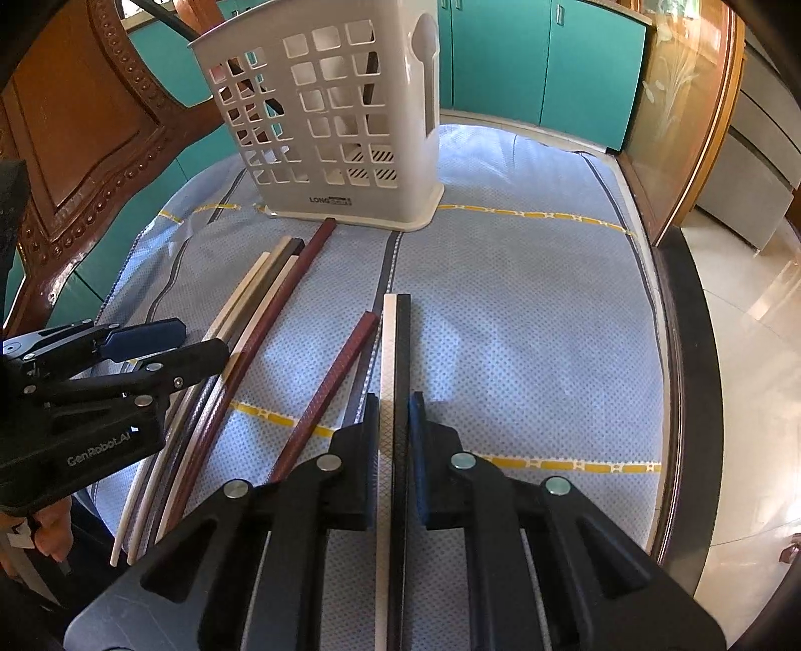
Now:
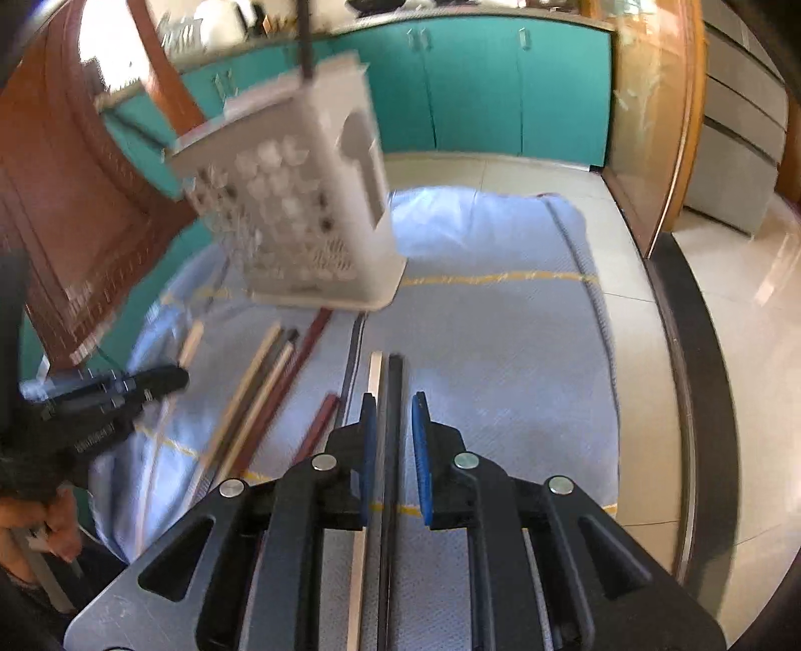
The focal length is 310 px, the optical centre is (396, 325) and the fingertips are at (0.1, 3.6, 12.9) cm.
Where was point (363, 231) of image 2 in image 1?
[415, 138]
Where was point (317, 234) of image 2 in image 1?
[362, 134]
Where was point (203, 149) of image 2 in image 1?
[244, 30]
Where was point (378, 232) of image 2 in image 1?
[427, 145]
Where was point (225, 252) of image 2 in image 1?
[243, 159]
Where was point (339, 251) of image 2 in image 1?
[384, 156]
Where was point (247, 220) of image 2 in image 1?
[280, 118]
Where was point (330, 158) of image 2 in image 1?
[400, 46]
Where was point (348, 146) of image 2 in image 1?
[416, 45]
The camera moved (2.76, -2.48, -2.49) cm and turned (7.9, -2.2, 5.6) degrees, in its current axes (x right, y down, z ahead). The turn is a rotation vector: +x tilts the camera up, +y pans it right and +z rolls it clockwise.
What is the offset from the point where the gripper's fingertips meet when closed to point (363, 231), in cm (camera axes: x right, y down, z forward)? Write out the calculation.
Match in image 1: (415, 138)
Lens distortion: large, but it has little effect on this depth
Without the rotation = (415, 138) rotated by (-7.9, 2.2, -5.6) degrees = (410, 190)
Shift in x = 410 − 363 = 47 px
Pixels from centre = 410 − 396 = 14 px
Depth = (focal length × move right − pixels from centre × move ahead) ÷ shift = (310 × 2.76 − 14 × (-2.49)) ÷ 47 = (855.6 − (-34.86)) ÷ 47 = 890.46 ÷ 47 = 18.9 cm
Right of the camera ≈ -2.1 cm
Down from the camera ≈ -6.0 cm
Offset = (right, down, depth) − fingertips = (-2.1, -6.0, 18.9) − (0.1, 3.6, 12.9) = (-2.2, -9.6, 6.0) cm
Between the fingers? no
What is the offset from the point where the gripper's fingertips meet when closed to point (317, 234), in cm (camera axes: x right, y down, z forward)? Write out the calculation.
Match in image 1: (362, 134)
Lens distortion: large, but it has little effect on this depth
Without the rotation = (362, 134) rotated by (-7.9, 2.2, -5.6) degrees = (361, 193)
Shift in x = 361 − 317 = 44 px
Pixels from centre = 361 − 396 = -35 px
Depth = (focal length × move right − pixels from centre × move ahead) ÷ shift = (310 × 2.76 − (-35) × (-2.49)) ÷ 44 = (855.6 − 87.15) ÷ 44 = 768.45 ÷ 44 = 17.5 cm
Right of the camera ≈ -4.7 cm
Down from the camera ≈ -5.4 cm
Offset = (right, down, depth) − fingertips = (-4.7, -5.4, 17.5) − (0.1, 3.6, 12.9) = (-4.8, -9.0, 4.6) cm
Between the fingers? no
